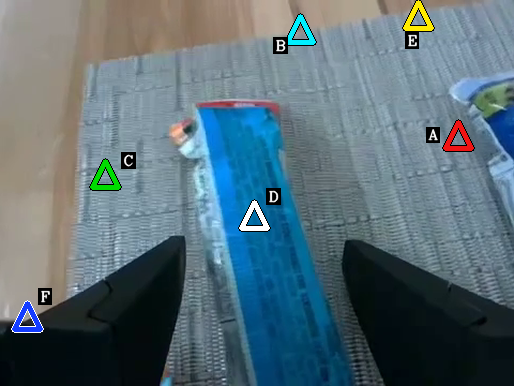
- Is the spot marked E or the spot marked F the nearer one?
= spot marked F
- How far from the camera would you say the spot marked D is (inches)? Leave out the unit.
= 4.2
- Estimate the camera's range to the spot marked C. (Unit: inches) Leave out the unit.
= 5.1
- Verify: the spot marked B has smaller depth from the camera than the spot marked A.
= nope
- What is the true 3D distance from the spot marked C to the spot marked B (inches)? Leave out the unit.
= 4.0
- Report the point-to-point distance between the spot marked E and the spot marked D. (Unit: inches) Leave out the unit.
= 4.6
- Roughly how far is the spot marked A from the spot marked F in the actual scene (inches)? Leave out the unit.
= 6.4
